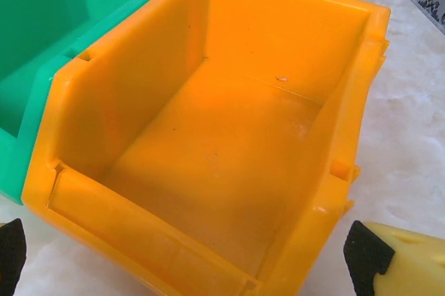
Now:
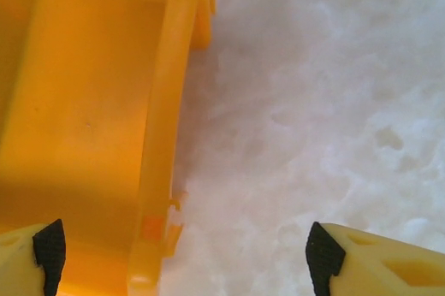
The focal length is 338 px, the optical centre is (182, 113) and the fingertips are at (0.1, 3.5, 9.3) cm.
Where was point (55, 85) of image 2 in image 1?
[196, 119]
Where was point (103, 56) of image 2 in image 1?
[243, 114]
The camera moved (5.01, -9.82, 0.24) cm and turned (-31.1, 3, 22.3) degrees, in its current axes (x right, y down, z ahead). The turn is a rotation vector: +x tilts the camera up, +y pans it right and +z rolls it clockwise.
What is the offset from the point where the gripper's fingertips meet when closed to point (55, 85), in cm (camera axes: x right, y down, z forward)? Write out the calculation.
Match in image 1: (196, 119)
Lens distortion: small
With the camera's turn undone = (196, 119) rotated by (31.1, -3, -22.3) degrees = (141, -81)
Parallax in y = -81 - 85 = -166 px
Pixels from centre = -81 - 113 = -194 px
Depth = (focal length × move down - pixels from centre × move ahead) / parallax = (338 × (-9.82) - (-194) × 0.24) / (-166) = (-3319.16 - (-46.56)) / (-166) = -3272.6 / (-166) = 19.7 cm
Right of the camera = (x - centre x) × depth / focal length = (55 - 182) × 19.7 / 338 = -7.4 cm
Down from the camera = (y - centre y) × depth / focal length = (85 - 113) × 19.7 / 338 = -1.6 cm
Offset = (right, down, depth) - fingertips = (-7.4, -1.6, 19.7) - (0.1, 3.5, 9.3) = (-7.5, -5.1, 10.4) cm
Would the fingertips close on that exact spot? no
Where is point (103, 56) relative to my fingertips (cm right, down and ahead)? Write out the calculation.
Match in image 1: (243, 114)
Lens distortion: small
With the camera's turn undone = (243, 114) rotated by (31.1, -3, -22.3) degrees = (189, -109)
Parallax in y = -109 - 56 = -165 px
Pixels from centre = -109 - 113 = -222 px
Depth = (focal length × move down - pixels from centre × move ahead) / parallax = (338 × (-9.82) - (-222) × 0.24) / (-165) = (-3319.16 - (-53.28)) / (-165) = -3265.88 / (-165) = 19.8 cm
Right of the camera = (x - centre x) × depth / focal length = (103 - 182) × 19.8 / 338 = -4.6 cm
Down from the camera = (y - centre y) × depth / focal length = (56 - 113) × 19.8 / 338 = -3.3 cm
Offset = (right, down, depth) - fingertips = (-4.6, -3.3, 19.8) - (0.1, 3.5, 9.3) = (-4.7, -6.8, 10.5) cm
Would the fingertips close on that exact spot? no
